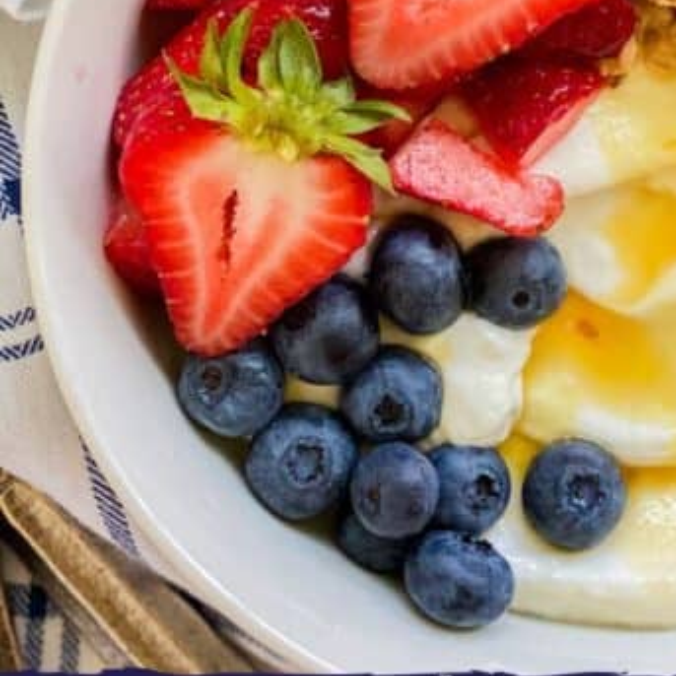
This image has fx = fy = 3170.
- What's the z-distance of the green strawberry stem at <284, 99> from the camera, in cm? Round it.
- 41 cm
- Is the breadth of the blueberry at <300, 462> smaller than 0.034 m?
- yep
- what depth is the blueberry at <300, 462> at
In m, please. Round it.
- 0.43 m
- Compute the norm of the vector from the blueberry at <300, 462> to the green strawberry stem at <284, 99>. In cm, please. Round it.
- 5 cm
